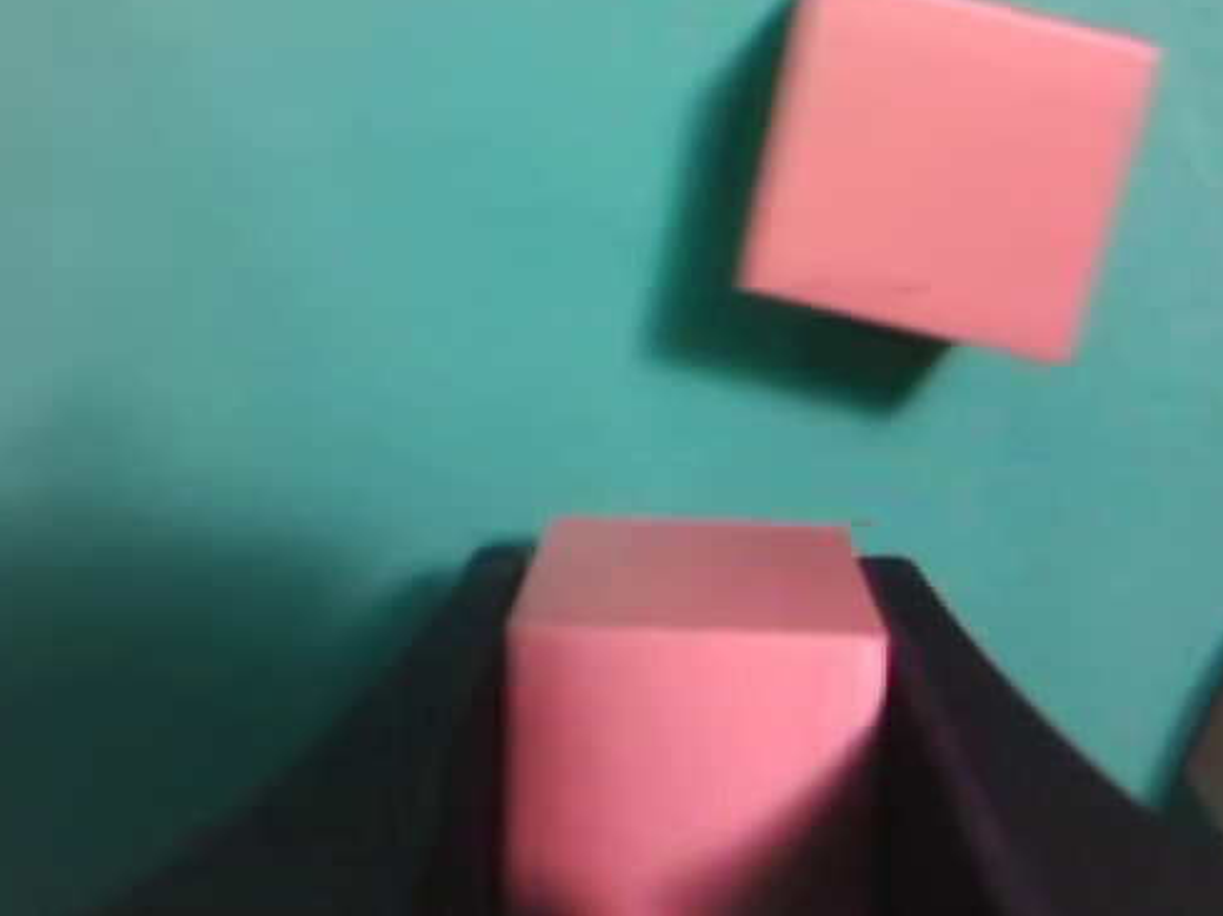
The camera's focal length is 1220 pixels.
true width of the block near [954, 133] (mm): 34
